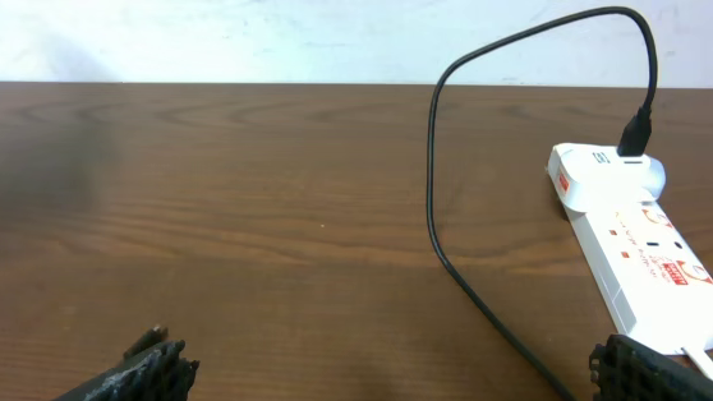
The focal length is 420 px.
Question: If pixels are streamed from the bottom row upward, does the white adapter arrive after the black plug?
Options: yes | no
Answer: no

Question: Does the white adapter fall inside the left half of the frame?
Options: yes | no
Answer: no

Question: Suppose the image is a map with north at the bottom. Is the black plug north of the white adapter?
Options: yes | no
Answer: no

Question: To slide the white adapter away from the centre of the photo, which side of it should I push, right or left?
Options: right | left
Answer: left

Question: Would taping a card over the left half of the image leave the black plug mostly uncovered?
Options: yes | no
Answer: yes

